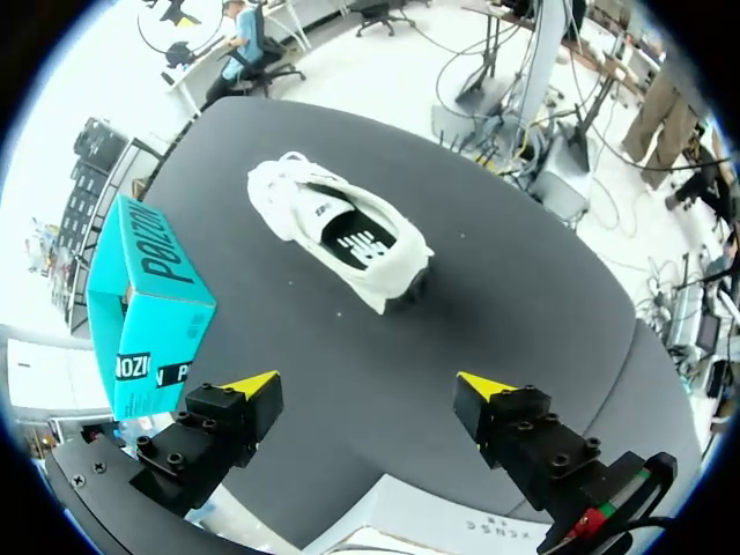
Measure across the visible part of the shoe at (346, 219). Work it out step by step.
Actual size ≈ 7.9 cm
Edges: (317, 258), (367, 191)
Apparent size = √((367 - 317)² + (258 - 191)²) = 84 px
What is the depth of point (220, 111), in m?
0.493
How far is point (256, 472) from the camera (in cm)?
27.5
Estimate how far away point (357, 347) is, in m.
0.279
